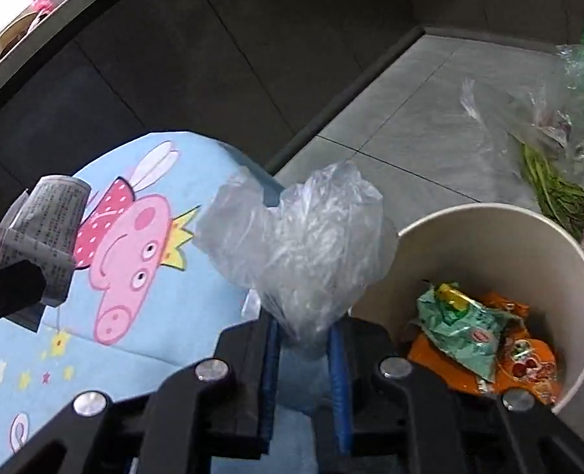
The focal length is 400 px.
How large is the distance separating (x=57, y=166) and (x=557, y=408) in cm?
104.8

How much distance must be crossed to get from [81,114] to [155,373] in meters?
0.839

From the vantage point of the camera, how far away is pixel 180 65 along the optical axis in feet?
3.067

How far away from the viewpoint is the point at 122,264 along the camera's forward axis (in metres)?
0.330

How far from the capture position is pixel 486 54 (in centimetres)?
111.7

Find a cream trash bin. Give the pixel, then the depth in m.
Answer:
(577,312), 0.251 m

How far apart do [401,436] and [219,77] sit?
107.6cm

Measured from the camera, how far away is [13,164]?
2.613 ft

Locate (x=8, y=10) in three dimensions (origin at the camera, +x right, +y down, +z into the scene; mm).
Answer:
(-1023, -760, 973)

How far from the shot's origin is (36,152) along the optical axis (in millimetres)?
818

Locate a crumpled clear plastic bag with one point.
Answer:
[302, 241]

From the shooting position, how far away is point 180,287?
0.887 feet

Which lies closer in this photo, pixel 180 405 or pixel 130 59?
pixel 180 405

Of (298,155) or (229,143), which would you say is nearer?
(229,143)

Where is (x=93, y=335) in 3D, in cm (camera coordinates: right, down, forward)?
(-16.3, 8.5, 29.3)

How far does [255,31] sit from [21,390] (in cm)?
102.3

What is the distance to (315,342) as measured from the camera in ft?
0.321

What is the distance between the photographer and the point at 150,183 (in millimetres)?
391

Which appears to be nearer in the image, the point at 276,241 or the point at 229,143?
the point at 276,241
